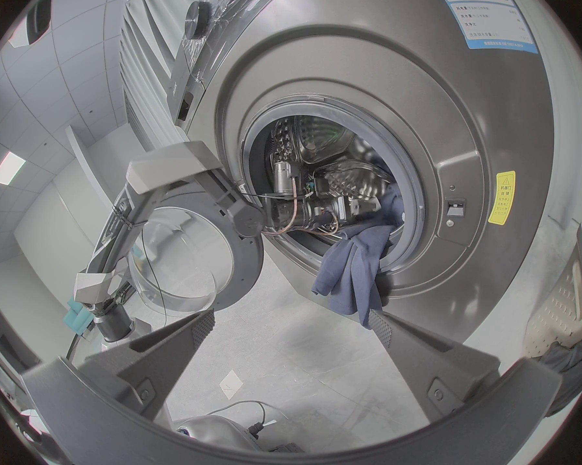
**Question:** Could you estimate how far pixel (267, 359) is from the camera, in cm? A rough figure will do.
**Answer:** Estimated at 55 cm.

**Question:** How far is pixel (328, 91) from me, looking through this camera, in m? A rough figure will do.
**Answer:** I'd estimate 0.14 m.

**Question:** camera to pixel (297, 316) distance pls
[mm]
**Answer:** Maybe 656 mm.

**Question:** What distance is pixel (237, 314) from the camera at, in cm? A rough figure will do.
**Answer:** The camera is 80 cm from pixel (237, 314).

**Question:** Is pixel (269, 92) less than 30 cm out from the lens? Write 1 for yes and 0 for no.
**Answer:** 1

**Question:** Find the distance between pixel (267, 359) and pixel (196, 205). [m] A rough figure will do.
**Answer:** Straight line: 0.59 m.

